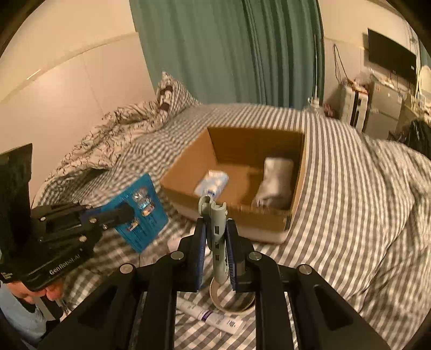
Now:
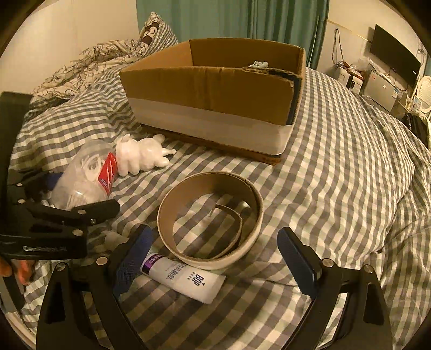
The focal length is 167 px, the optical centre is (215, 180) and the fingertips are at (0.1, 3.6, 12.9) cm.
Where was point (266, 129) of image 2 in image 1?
[272, 232]
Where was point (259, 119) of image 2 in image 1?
[267, 229]
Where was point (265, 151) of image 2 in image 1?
[273, 241]
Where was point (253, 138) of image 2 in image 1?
[265, 236]
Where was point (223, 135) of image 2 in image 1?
[245, 233]
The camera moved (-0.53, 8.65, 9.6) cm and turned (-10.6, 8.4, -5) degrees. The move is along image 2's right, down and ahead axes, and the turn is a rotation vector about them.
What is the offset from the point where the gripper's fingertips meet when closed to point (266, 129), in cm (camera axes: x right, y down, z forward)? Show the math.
Same point in image 1: (272, 232)
Lens distortion: too large to triangulate
Estimated depth ≈ 14.5 cm
Right of the camera ≈ 4.7 cm
Down from the camera ≈ -4.8 cm
From the fingertips = (right, down, depth) − fingertips = (4.7, -4.8, 14.5) − (0.1, 3.6, 12.9) = (4.6, -8.4, 1.6) cm
Between the fingers? no
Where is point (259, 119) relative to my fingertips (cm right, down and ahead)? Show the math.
Same point in image 1: (267, 229)
Lens distortion: too large to triangulate
Estimated depth ≈ 13.9 cm
Right of the camera ≈ 3.9 cm
Down from the camera ≈ -5.5 cm
From the fingertips = (right, down, depth) − fingertips = (3.9, -5.5, 13.9) − (0.1, 3.6, 12.9) = (3.8, -9.1, 1.0) cm
Between the fingers? no
